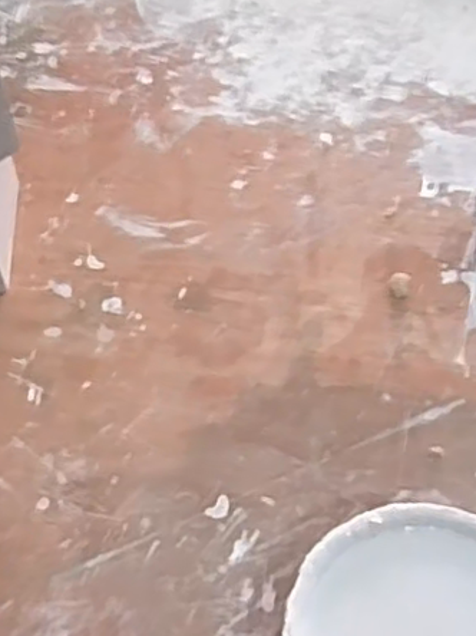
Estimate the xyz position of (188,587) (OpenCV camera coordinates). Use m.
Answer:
(-0.033, 0.177, 0.578)

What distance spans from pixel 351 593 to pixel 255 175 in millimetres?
368

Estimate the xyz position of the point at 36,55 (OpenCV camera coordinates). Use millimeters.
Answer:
(-193, -252, 819)

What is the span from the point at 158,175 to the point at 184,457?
25.2 cm

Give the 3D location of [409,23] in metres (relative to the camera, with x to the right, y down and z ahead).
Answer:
(0.172, -0.296, 0.865)

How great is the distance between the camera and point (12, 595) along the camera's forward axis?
570mm

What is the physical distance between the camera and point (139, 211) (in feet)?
2.369

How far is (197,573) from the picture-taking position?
0.582 metres

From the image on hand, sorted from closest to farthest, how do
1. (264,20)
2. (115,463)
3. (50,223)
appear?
(115,463)
(50,223)
(264,20)

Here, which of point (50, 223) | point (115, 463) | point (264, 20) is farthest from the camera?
point (264, 20)

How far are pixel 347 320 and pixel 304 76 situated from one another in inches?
10.59

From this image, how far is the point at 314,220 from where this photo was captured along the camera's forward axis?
2.433ft

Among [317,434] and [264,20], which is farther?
[264,20]

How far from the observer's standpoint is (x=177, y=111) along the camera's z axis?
78.7 cm

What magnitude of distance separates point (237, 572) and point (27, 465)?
0.535 ft

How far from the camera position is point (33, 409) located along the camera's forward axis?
63.6 cm

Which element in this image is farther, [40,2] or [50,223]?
[40,2]

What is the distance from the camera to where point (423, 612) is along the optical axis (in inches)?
21.21

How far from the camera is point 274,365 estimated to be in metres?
0.667

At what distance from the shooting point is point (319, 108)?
0.807m

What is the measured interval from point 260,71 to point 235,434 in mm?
369

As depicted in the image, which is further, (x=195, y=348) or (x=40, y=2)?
(x=40, y=2)

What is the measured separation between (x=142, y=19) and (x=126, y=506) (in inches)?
19.34
